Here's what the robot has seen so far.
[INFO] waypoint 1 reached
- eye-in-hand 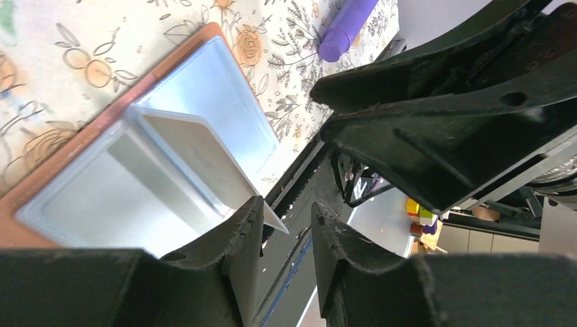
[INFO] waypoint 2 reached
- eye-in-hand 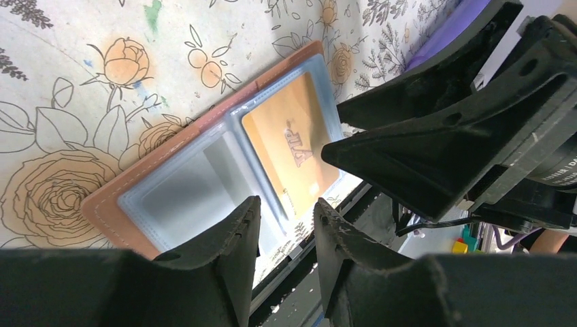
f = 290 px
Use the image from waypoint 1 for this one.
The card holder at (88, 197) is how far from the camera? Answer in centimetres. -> 13.7 cm
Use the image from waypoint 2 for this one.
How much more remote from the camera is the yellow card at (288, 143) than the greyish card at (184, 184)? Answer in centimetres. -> 4.0 cm
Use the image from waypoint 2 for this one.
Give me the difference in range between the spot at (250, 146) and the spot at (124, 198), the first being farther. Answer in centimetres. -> 4.1 cm
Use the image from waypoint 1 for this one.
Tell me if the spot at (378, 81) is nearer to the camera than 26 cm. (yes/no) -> Yes
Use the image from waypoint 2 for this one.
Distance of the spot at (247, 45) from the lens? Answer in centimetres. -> 15.6 cm
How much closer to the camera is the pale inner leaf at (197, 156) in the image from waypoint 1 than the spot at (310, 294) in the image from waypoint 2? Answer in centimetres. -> 10.1 cm
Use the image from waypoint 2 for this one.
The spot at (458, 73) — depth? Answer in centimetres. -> 18.0 cm
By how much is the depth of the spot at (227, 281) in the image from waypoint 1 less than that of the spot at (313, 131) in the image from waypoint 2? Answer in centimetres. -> 13.2 cm
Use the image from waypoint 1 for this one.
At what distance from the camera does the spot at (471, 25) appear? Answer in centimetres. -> 15.4 cm
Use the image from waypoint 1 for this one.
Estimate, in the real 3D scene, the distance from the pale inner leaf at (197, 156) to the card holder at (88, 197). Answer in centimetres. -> 5.4 cm
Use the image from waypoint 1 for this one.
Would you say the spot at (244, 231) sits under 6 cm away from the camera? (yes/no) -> No
